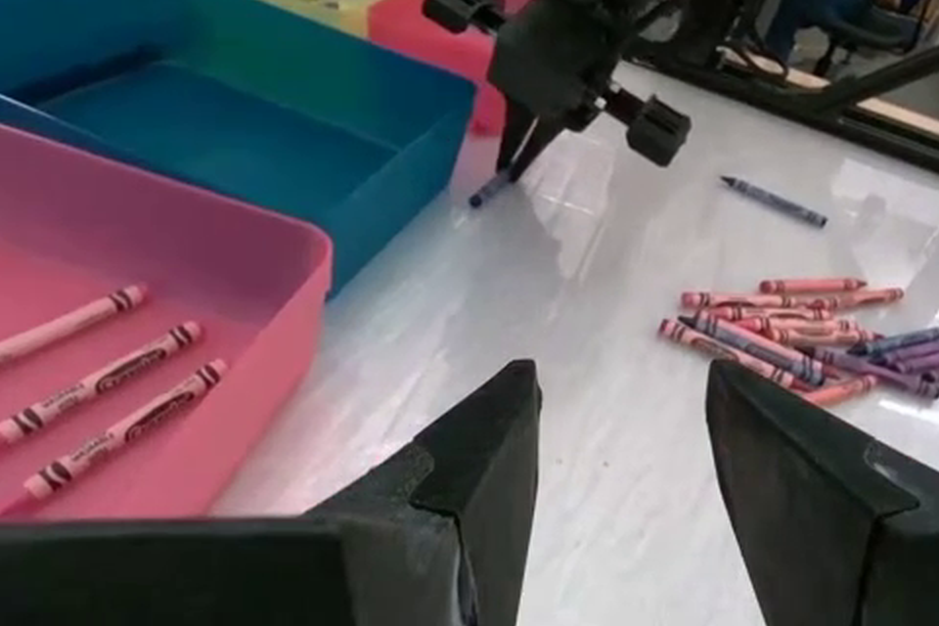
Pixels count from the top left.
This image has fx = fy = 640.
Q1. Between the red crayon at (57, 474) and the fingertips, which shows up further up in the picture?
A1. In the picture, the fingertips appear further up.

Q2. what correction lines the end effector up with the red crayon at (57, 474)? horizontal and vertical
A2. Jog 19.1 cm to the left and 8.5 cm down.

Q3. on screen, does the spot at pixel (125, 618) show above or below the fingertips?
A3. In the 2D image, the spot at pixel (125, 618) is below the fingertips.

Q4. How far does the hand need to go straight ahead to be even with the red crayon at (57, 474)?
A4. About 8.9 cm, forward only.

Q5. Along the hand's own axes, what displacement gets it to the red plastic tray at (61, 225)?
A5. The hand-frame displacement from the fingertips to the red plastic tray at (61, 225) is 24.8 cm to the left, 2.1 cm down and 18.9 cm forward.

